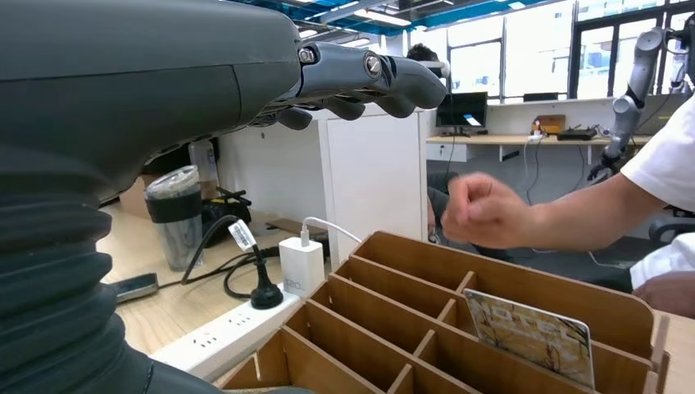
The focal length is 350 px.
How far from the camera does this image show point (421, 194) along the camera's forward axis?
52.4 centimetres

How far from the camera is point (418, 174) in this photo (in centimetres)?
51.2
